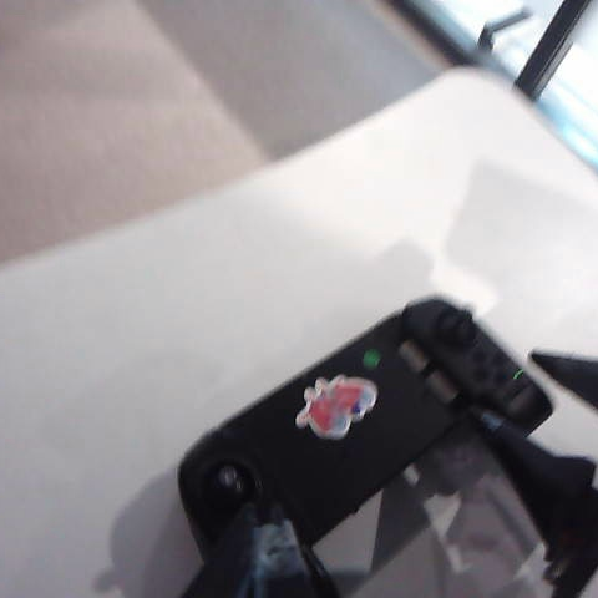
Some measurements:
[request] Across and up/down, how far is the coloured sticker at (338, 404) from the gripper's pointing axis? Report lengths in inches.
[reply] Right by 0.8 inches, down by 5.3 inches
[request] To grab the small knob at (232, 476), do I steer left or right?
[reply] Left
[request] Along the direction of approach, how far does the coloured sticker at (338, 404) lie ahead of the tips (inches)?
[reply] 7.7 inches
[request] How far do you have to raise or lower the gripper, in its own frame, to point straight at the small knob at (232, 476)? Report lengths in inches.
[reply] Down by 5.5 inches
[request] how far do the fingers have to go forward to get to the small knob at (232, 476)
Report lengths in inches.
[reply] 5.7 inches
